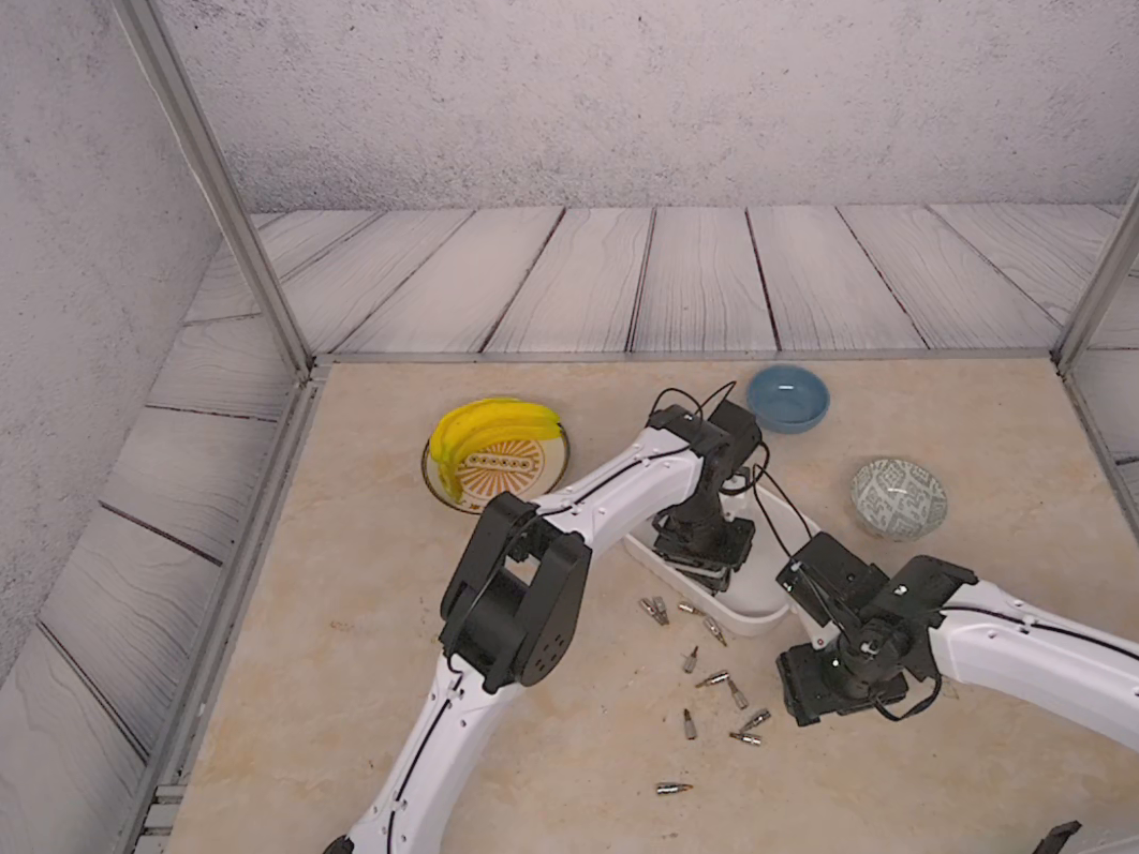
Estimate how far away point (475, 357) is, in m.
1.26
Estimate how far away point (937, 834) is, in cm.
80.7
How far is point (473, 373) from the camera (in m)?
1.23
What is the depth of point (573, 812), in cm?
82.1
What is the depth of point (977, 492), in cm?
106.9
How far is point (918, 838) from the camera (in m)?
0.80
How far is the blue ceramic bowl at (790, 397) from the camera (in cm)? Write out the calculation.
True size ≈ 11.5 cm
Edges: (749, 397), (830, 397)
Apparent size = 830 - 749 = 81 px
Focal length ≈ 810 px
Distance = focal length * true size / apparent size = 810 * 11.5 / 81 = 115.0 cm
